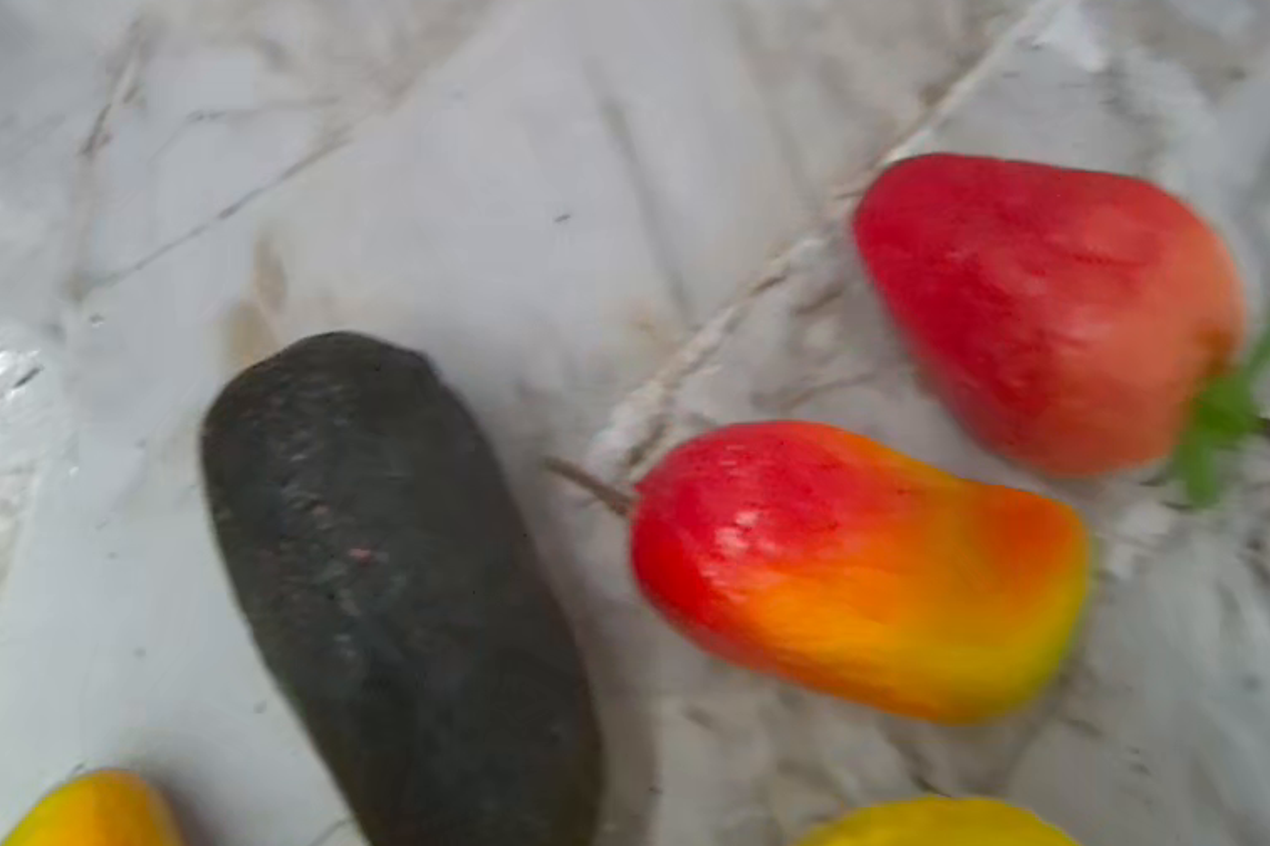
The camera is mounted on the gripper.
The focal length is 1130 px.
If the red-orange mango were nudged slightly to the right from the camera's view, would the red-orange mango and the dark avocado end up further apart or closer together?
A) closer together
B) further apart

B

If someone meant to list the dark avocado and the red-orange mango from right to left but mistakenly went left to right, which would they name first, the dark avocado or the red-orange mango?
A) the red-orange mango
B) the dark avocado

B

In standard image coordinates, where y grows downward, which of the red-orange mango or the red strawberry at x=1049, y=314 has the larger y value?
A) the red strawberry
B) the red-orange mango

B

